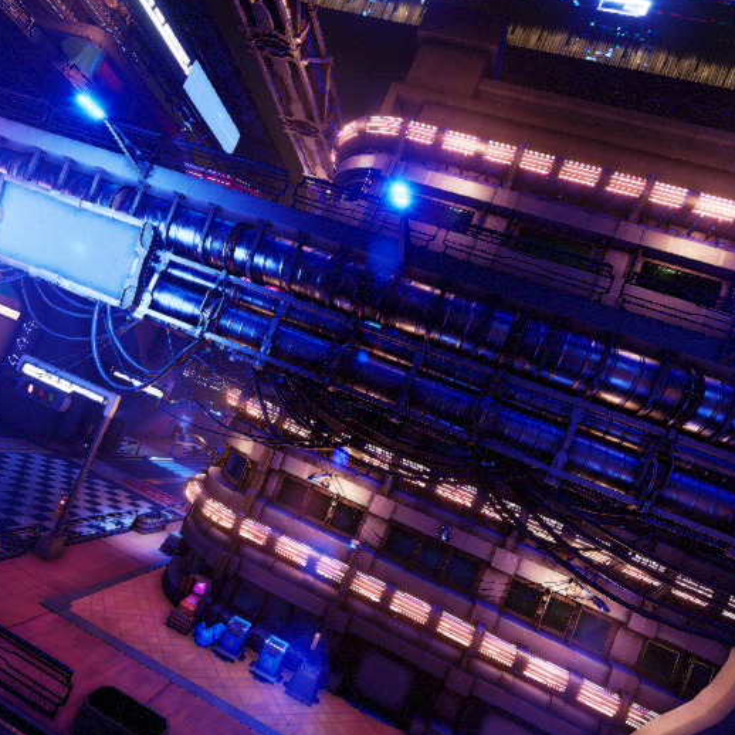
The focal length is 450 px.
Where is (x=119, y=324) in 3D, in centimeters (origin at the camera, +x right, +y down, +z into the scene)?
(-1899, -322, 3445)

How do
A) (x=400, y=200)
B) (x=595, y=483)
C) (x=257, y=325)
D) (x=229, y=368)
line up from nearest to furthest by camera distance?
(x=400, y=200)
(x=595, y=483)
(x=257, y=325)
(x=229, y=368)

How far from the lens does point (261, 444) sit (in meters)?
18.7

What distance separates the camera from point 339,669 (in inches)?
674

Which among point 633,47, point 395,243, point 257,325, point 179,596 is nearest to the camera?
point 395,243

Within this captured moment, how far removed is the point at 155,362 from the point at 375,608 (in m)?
27.5

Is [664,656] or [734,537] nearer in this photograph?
[734,537]

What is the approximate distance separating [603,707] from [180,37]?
68.6 m

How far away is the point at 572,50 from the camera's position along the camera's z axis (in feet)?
265

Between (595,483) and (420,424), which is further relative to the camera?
(420,424)

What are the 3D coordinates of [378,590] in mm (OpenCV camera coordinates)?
(380, 8512, 16667)

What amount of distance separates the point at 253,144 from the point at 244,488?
201ft

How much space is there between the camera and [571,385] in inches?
546

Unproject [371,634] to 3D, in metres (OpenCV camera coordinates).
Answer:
(0.12, 10.38, 16.86)

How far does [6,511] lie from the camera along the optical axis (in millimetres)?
20743

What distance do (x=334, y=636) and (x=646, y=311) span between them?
17675mm

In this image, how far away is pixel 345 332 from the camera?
15312 mm

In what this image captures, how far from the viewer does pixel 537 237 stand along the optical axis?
2006 cm

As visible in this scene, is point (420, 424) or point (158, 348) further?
point (158, 348)

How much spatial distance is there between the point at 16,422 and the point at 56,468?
7.86 m

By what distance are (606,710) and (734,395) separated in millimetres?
11305

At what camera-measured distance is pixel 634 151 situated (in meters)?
21.2

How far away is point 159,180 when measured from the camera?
649 inches
